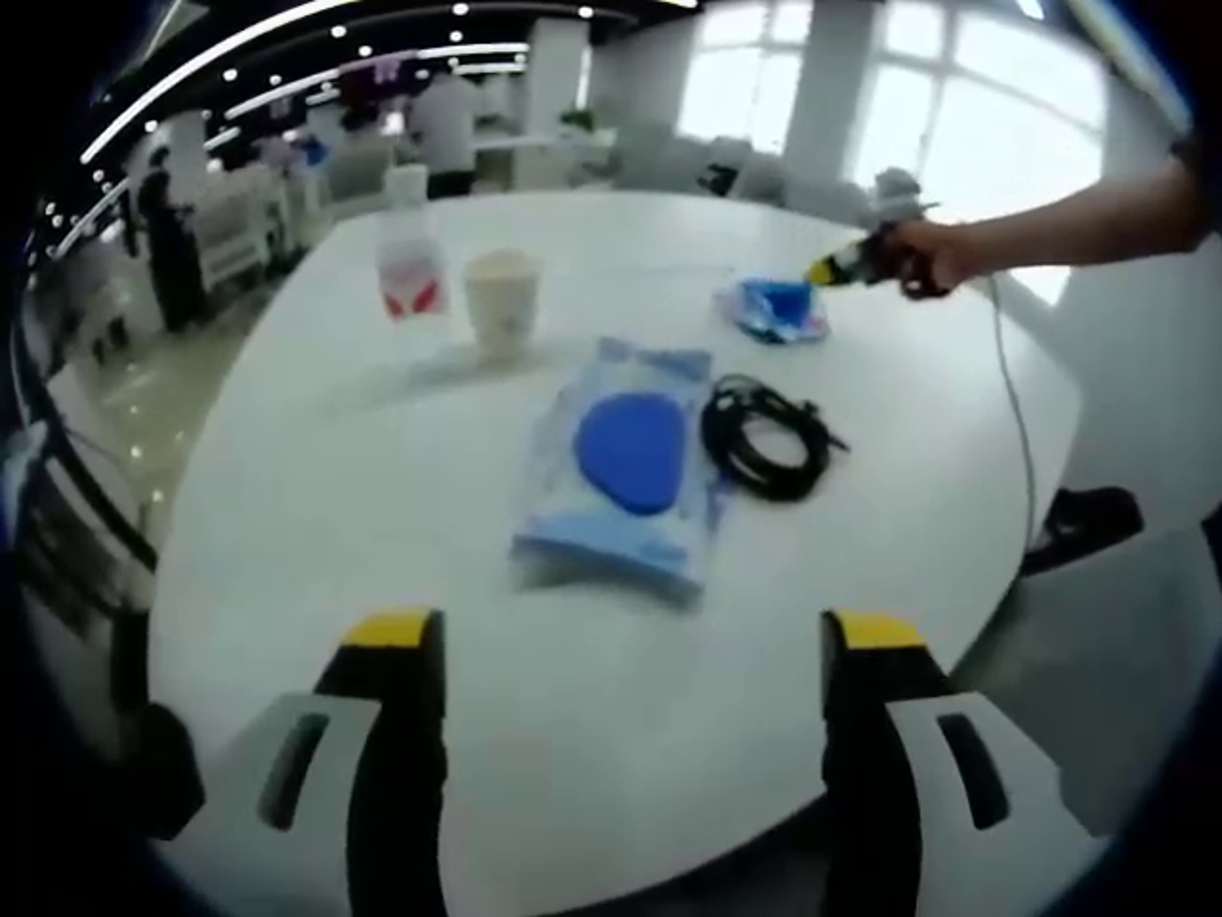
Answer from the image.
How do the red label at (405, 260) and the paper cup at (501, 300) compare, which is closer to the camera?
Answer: Closer: the red label
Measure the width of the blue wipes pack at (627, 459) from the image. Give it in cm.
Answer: About 13.3 centimetres.
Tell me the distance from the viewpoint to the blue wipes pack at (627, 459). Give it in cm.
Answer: Around 26.2 centimetres.
